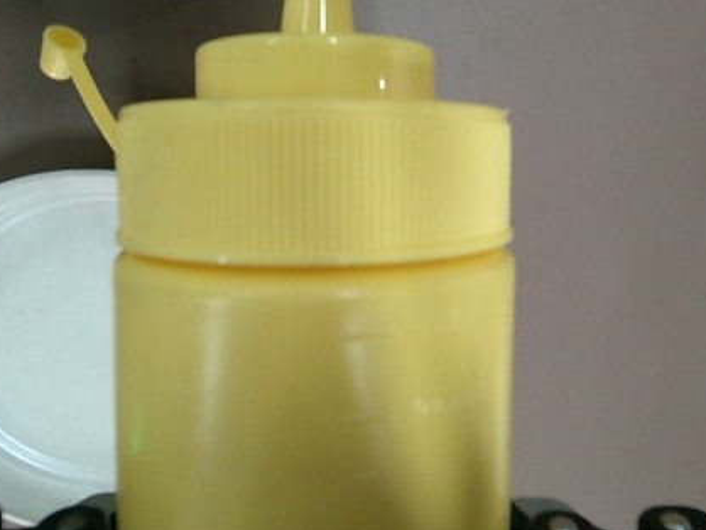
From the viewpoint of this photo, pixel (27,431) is 34 cm away.
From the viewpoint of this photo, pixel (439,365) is 8 cm away.
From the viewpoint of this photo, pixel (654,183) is 33 cm away.
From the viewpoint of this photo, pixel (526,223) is 33 cm away.
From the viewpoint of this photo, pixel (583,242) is 34 cm away.
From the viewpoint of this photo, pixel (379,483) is 8 cm away.
